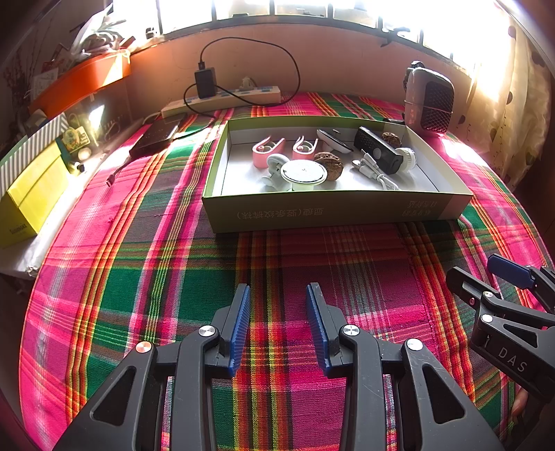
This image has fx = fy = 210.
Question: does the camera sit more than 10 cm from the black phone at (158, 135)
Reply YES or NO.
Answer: YES.

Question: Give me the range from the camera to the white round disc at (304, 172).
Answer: 14.9 cm from the camera.

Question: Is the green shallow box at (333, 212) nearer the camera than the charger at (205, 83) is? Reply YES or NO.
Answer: YES.

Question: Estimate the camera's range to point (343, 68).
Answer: Point (343, 68) sits about 40.1 cm away.

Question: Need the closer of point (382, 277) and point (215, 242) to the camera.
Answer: Point (382, 277) is closer.

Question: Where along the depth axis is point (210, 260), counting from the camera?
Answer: Point (210, 260) sits about 14.4 cm away.

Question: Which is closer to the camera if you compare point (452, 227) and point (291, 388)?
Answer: Looks like point (291, 388).

